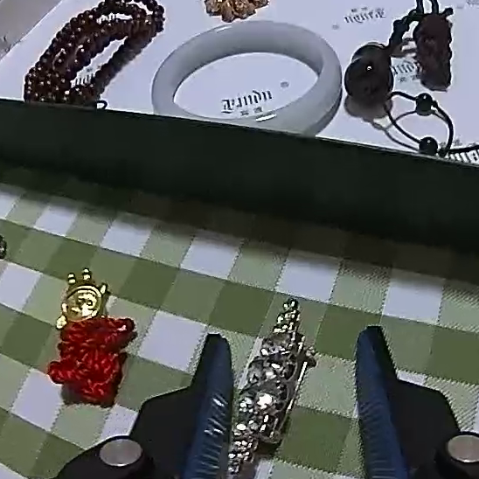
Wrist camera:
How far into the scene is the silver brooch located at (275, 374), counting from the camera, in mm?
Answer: Somewhere near 125 mm.
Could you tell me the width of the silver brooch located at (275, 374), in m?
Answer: Around 0.013 m, I'd say.
